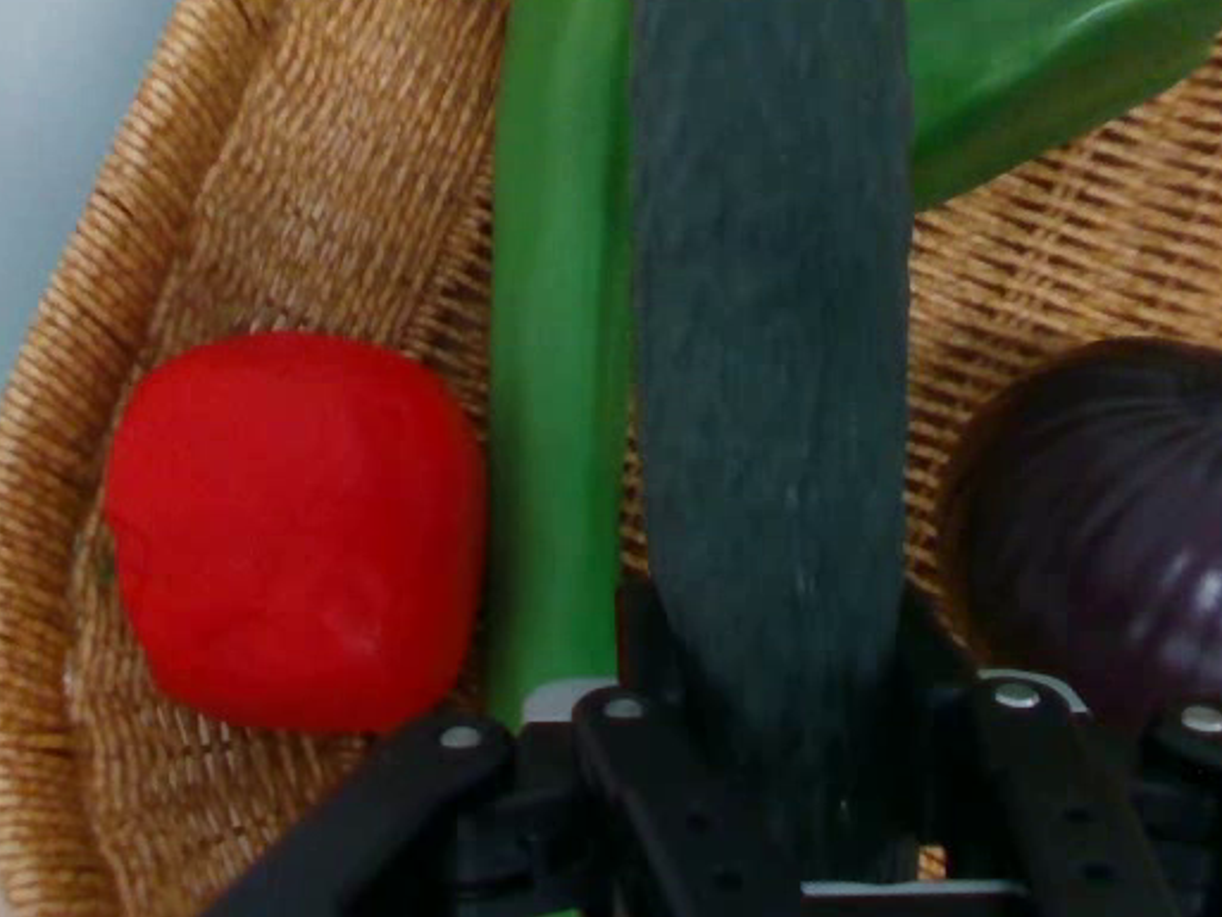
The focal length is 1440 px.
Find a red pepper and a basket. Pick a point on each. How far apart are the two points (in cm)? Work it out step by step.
Red pepper: pixel (296, 525), depth ≈ 26.2 cm
Basket: pixel (322, 144), depth ≈ 31.2 cm
Gap in the image plane ≈ 8.2 cm
Depth gap = 31.2 − 26.2 = 5.0 cm
Straight-line distance = √(gap in the image plane² + depth gap²) = √(8.2² + 5.0²) = 9.6 cm
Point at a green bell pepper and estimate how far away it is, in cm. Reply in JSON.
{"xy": [1073, 36], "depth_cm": 26.0}
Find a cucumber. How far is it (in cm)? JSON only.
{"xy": [765, 332], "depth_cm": 15.7}
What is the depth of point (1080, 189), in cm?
31.1
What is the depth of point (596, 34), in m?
0.30
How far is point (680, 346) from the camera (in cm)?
16.3
